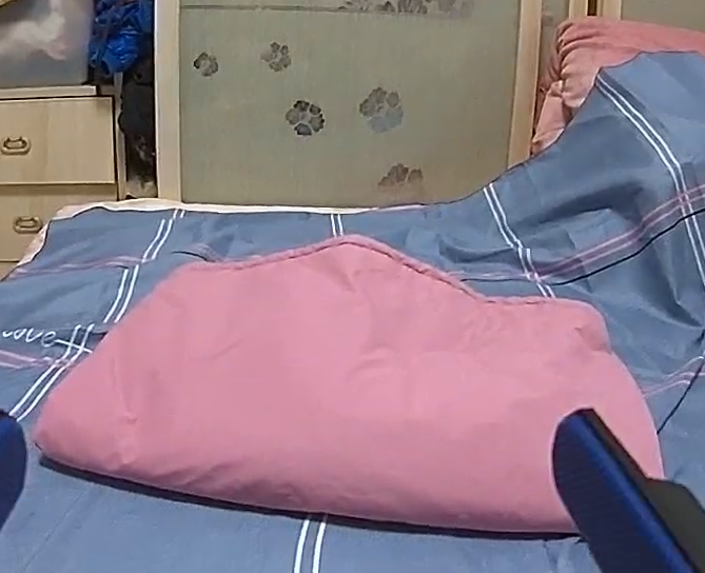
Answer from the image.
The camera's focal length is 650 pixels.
Input: Of the point at 650,218 and the point at 579,133, is the latter farther from the camera? (yes/no)
Output: Yes.
Input: Of the point at 274,102 and the point at 419,368, is the latter farther from the camera? (yes/no)
Output: No.
Input: Of the point at 317,45 and the point at 183,394, is the latter farther from the camera? (yes/no)
Output: No.
Input: Find the depth of the point at 203,489. In inches, please. A rough figure will do. Tell me briefly.
Output: The point at 203,489 sits 20 inches from the camera.
